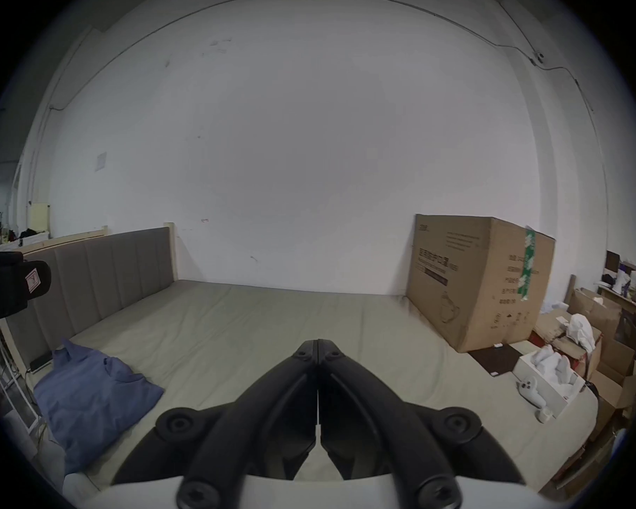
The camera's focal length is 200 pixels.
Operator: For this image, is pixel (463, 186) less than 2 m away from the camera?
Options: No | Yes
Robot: Yes
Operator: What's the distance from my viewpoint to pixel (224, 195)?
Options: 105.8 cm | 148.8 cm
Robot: 105.8 cm
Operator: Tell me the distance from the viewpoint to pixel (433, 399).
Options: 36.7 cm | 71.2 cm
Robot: 36.7 cm
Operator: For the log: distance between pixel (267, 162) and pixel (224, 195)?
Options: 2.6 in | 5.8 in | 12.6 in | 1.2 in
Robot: 12.6 in
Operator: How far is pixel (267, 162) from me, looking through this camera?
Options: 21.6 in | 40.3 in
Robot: 40.3 in
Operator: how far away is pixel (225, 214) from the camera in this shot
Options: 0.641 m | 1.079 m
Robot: 1.079 m
